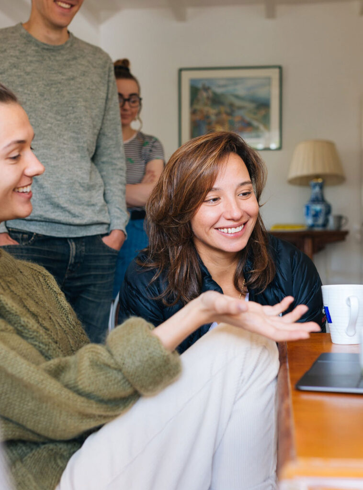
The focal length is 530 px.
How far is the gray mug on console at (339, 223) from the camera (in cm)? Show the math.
Edge pixels: (328, 222), (347, 222)
Physical size ≈ 14.9 cm
Apparent size = 347 - 328 = 19 px
Depth = focal length * physical size / apparent size = 530 * 14.9 / 19 = 415.6 cm
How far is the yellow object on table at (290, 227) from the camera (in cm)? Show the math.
Edge pixels: (270, 227), (306, 227)
Physical size ≈ 28.0 cm
Apparent size = 306 - 270 = 36 px
Depth = focal length * physical size / apparent size = 530 * 28.0 / 36 = 412.2 cm
